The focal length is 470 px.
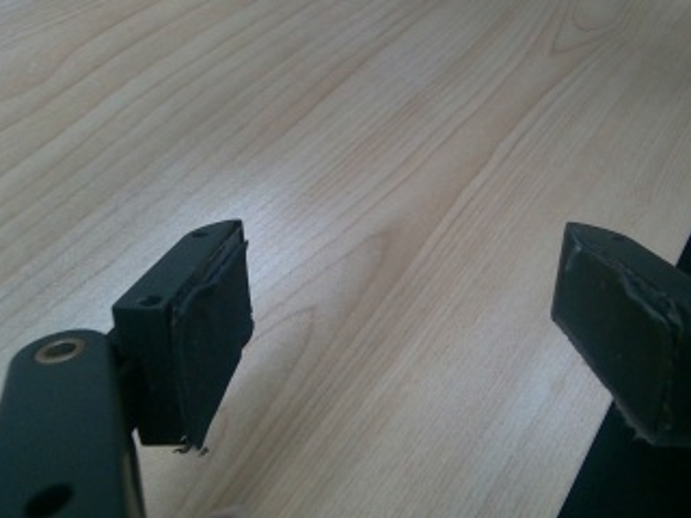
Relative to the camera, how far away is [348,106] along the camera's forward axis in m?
0.188

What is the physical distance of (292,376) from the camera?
0.475 feet

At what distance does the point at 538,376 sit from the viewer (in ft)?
0.523

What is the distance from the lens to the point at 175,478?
129 mm

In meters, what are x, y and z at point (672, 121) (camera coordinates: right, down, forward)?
(0.165, -0.069, 0.224)

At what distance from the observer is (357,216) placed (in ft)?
0.557

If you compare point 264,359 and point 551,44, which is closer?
point 264,359

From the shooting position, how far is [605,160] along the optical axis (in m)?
0.205

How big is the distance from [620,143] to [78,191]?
224 mm

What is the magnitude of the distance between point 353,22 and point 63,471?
0.202 metres

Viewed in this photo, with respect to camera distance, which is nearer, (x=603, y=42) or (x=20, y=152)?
(x=20, y=152)

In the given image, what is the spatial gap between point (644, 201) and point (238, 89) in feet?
0.588

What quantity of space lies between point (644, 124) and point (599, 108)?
1.00 inches

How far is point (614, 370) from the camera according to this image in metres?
0.083

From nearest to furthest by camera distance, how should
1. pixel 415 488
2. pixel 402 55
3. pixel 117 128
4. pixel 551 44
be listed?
pixel 415 488 < pixel 117 128 < pixel 402 55 < pixel 551 44

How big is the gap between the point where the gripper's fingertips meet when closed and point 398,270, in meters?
0.059

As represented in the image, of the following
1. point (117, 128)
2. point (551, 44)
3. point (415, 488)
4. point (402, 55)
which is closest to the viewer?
point (415, 488)

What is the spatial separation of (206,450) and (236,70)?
137mm

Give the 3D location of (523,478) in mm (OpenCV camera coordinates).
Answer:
(57, 70, 146)

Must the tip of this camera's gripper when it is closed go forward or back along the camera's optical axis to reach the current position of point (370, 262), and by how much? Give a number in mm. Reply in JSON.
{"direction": "forward", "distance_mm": 57}

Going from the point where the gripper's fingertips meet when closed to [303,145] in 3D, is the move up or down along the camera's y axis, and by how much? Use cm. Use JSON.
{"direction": "up", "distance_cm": 3.8}

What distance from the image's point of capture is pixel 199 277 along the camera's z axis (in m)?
0.086

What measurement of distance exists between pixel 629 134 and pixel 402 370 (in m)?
0.163

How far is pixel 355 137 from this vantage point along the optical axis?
0.183 m

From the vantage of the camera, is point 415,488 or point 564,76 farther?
point 564,76

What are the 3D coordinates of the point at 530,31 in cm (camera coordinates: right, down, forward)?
(9.3, -11.4, 22.9)

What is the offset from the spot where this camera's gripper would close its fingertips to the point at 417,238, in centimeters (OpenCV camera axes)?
(1.5, -0.3, 6.4)
